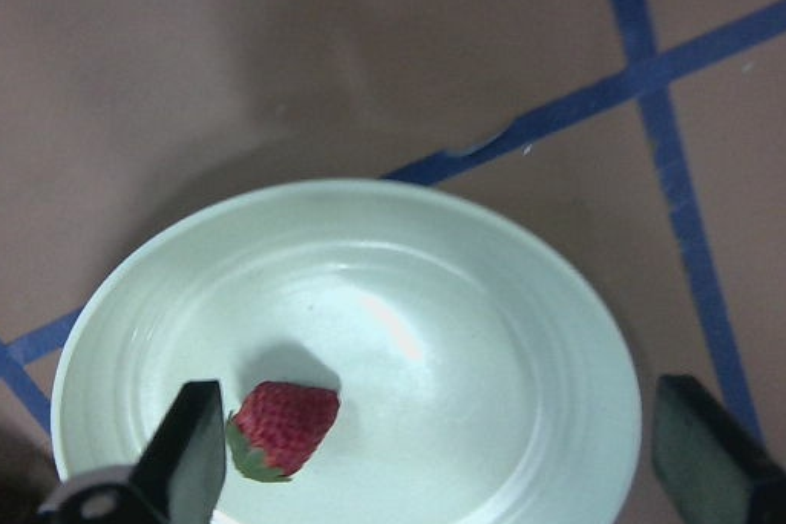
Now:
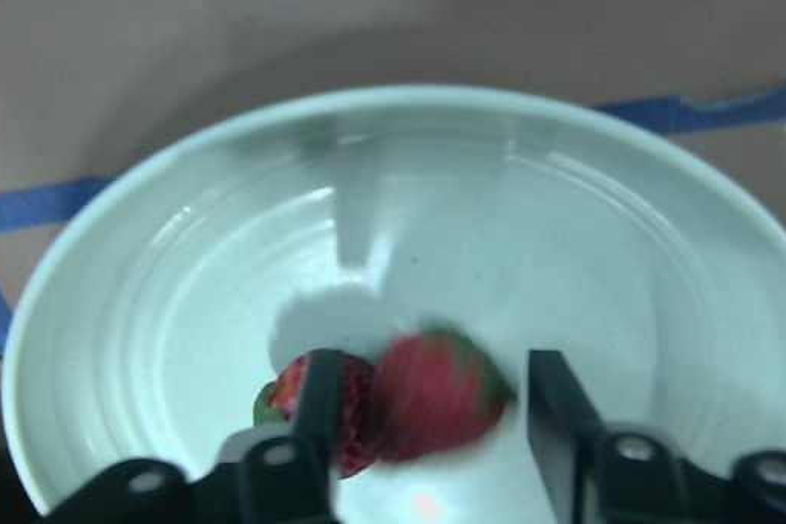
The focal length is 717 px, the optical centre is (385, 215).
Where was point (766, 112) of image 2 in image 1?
[508, 145]
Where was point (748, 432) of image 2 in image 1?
[592, 373]
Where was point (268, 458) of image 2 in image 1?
on the gripper
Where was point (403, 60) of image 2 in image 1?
[257, 177]
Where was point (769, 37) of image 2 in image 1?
[485, 99]
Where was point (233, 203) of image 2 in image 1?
[174, 297]
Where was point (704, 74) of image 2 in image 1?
[453, 133]
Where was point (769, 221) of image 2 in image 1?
[505, 218]
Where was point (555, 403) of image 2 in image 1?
on the gripper
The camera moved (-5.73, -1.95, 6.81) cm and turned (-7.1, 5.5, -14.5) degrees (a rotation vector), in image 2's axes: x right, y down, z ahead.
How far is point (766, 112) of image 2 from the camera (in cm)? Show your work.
Match in image 1: (508, 145)
Lens distortion: small
With the camera's turn undone = (508, 145) rotated by (7.1, -5.5, 14.5) degrees = (465, 81)
Parallax in x = 465 - 766 = -301 px
Pixels from centre = 465 - 385 = 80 px
Depth = (focal length * move right - pixels from centre * move ahead) / parallax = (717 * (-5.73) - 80 * 6.81) / (-301) = (-4108.41 - 544.8) / (-301) = -4653.21 / (-301) = 15.5 cm
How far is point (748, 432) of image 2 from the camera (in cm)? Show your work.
Match in image 1: (592, 373)
Lens distortion: small
With the camera's turn undone = (592, 373) rotated by (7.1, -5.5, 14.5) degrees = (483, 317)
Parallax in x = 483 - 748 = -265 px
Pixels from centre = 483 - 385 = 98 px
Depth = (focal length * move right - pixels from centre * move ahead) / parallax = (717 * (-5.73) - 98 * 6.81) / (-265) = (-4108.41 - 667.38) / (-265) = -4775.79 / (-265) = 18.0 cm
